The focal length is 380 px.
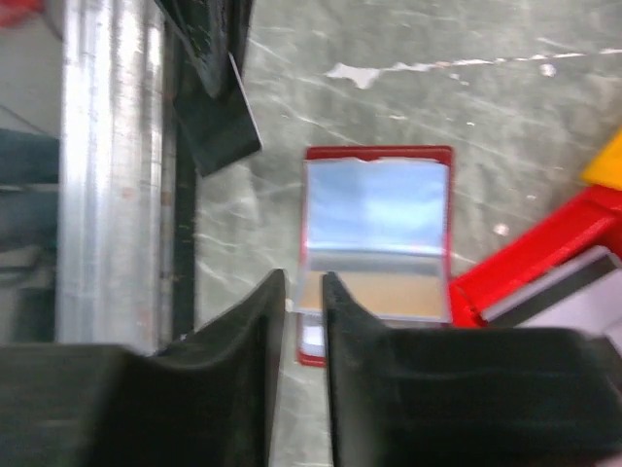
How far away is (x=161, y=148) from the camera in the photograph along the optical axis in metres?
0.311

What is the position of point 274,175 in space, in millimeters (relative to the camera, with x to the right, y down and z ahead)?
(-33, -42, 289)

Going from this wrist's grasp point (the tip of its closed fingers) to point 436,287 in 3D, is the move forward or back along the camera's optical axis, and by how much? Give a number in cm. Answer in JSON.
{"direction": "forward", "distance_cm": 8.3}

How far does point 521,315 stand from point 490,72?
165 mm

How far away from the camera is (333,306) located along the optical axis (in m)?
0.103

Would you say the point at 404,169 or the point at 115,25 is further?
the point at 115,25

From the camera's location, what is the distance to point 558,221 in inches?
8.70

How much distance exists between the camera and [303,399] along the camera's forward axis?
279mm

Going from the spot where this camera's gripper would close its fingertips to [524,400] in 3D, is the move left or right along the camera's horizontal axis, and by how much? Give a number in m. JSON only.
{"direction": "right", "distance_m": 0.020}

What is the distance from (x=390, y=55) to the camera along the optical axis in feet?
0.906

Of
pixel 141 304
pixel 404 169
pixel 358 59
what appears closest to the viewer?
pixel 404 169

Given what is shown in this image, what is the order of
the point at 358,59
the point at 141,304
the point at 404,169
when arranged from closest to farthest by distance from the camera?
the point at 404,169 → the point at 358,59 → the point at 141,304

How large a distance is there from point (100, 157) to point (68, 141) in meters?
0.034

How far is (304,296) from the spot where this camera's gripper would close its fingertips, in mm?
93

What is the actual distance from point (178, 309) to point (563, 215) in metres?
0.286

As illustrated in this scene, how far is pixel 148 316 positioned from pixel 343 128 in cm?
21.3

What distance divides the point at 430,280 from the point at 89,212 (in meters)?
0.276

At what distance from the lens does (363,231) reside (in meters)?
0.266

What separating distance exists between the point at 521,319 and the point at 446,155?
0.383 ft

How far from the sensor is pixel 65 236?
31.9 cm

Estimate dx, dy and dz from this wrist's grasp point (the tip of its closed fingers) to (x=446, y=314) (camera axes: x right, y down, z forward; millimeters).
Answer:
(75, 30, 64)

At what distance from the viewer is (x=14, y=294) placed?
962 millimetres

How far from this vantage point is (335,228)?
270 mm

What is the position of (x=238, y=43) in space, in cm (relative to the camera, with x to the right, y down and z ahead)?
(-3.5, -8.3, 16.8)

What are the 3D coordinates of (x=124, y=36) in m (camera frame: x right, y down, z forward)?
(-0.163, -0.163, 0.318)

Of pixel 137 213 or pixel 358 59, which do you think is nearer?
pixel 358 59

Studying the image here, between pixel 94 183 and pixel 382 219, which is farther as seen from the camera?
pixel 94 183
